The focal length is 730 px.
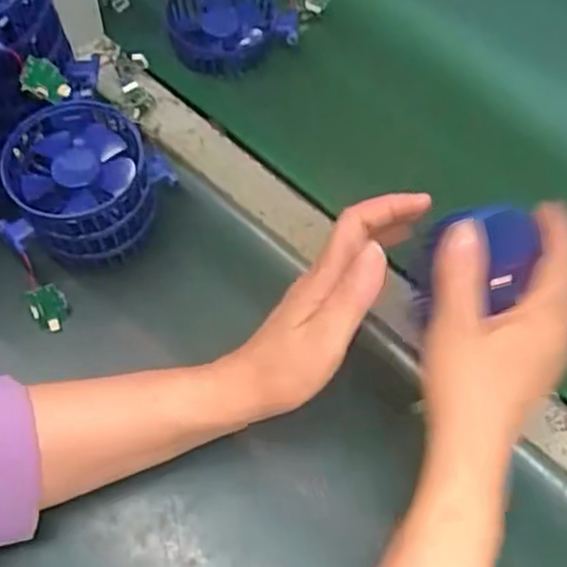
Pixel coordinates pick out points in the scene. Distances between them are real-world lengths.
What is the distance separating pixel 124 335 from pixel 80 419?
0.337 ft

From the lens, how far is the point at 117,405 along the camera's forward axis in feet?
1.324

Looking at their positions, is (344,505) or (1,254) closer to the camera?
(344,505)

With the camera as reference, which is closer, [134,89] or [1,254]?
[1,254]

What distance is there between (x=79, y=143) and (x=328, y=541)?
0.307 meters

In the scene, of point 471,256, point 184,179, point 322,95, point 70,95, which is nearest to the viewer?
point 471,256

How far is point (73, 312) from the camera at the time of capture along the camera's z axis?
50.0cm

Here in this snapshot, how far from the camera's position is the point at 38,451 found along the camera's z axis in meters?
0.398

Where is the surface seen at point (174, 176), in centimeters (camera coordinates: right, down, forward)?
(-7.8, -7.6, 52.5)

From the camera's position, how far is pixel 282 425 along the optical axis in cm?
47.9

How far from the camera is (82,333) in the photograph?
1.628 feet

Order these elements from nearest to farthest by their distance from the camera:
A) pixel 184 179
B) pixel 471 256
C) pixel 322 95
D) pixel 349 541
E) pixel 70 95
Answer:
1. pixel 471 256
2. pixel 349 541
3. pixel 70 95
4. pixel 184 179
5. pixel 322 95

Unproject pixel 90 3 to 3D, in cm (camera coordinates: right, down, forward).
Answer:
(-15.3, -22.0, 58.2)

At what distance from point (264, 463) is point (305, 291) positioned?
0.127m

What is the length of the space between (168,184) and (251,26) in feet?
0.545

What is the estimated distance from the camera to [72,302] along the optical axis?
0.503 m

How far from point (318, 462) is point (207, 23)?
362mm

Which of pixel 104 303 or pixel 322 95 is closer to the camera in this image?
pixel 104 303

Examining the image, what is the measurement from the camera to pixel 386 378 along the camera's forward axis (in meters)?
0.480

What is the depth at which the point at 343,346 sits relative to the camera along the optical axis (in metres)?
0.391

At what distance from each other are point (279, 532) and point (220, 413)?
0.312 feet

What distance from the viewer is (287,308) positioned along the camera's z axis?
1.328 feet

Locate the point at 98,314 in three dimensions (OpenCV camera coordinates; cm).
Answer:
(-12.8, 2.2, 50.0)
